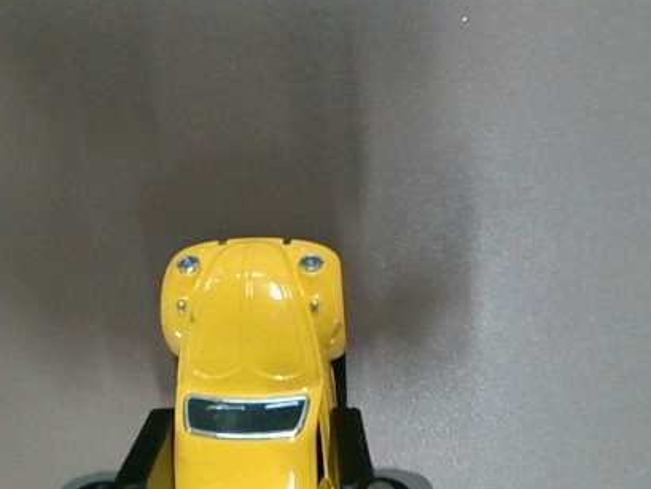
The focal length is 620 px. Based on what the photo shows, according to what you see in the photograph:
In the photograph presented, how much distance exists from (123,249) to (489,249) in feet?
0.330

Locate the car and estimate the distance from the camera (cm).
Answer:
(247,426), 13.8 cm

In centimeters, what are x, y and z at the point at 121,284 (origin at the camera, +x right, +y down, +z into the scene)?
(-5.7, 1.1, 17.2)

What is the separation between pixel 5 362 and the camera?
176 millimetres

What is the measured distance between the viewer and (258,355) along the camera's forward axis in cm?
14.1

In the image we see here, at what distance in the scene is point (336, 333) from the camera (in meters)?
0.153

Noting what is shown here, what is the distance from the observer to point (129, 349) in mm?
175

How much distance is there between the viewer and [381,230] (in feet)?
0.550

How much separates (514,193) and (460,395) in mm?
58

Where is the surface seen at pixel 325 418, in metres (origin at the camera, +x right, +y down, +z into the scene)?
(0.000, 0.041, 0.147)

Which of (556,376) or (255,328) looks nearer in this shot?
(255,328)

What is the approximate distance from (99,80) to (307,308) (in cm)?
8.4

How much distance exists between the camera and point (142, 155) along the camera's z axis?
0.542 ft

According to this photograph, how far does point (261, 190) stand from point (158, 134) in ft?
0.105

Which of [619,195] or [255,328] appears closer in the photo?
[255,328]

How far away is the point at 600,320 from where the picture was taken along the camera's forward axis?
0.171m

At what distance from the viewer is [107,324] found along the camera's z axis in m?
0.174
